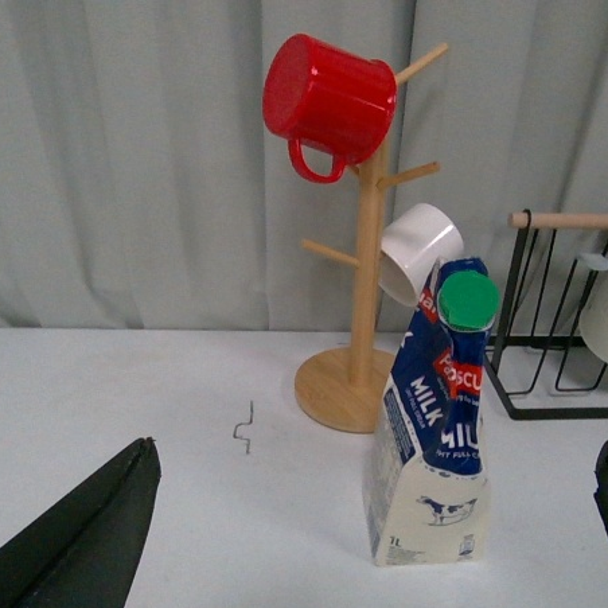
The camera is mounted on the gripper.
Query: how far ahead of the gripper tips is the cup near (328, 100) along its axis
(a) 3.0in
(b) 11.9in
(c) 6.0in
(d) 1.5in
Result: b
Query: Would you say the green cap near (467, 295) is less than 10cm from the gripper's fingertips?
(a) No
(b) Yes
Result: a
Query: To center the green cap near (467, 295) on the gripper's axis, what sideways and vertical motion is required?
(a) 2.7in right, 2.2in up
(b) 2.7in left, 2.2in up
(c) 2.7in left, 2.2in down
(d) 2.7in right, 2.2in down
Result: d
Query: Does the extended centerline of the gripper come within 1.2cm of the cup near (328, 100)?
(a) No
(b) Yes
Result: a
